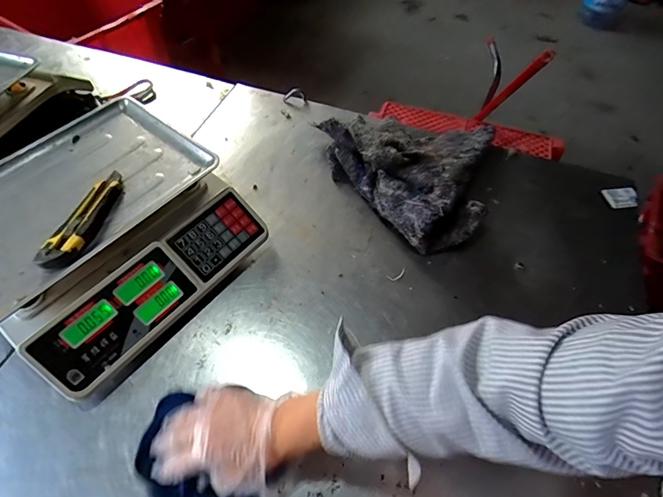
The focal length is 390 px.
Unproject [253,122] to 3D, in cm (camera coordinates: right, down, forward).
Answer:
(-15.3, -24.7, 76.0)

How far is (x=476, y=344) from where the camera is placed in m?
0.327

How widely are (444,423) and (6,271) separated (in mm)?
510

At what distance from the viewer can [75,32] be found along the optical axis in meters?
1.722

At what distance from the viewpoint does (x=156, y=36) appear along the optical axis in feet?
4.788

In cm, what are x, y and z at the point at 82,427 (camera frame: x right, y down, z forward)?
(-29.7, 21.4, 46.5)

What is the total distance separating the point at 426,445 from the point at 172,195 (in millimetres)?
431

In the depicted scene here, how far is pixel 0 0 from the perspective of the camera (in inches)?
60.43

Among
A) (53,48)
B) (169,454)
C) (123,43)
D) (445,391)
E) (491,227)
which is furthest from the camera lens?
(123,43)

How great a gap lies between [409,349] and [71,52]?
101.4 cm

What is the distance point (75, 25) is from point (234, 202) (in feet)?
5.730

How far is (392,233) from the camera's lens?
633mm

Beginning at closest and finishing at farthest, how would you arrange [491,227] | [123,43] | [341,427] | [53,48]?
[341,427]
[491,227]
[53,48]
[123,43]

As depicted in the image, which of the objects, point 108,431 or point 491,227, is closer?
point 108,431

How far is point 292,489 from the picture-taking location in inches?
16.96

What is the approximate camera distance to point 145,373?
50.4 cm

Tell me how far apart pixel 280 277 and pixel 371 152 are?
23.6cm

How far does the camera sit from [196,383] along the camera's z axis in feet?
1.610

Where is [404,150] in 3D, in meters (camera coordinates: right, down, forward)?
(0.115, -0.155, 0.614)

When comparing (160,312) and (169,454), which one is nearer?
(169,454)

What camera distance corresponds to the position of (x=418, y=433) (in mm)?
334

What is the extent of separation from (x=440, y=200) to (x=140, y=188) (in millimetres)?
422

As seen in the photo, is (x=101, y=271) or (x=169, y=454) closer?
(x=169, y=454)
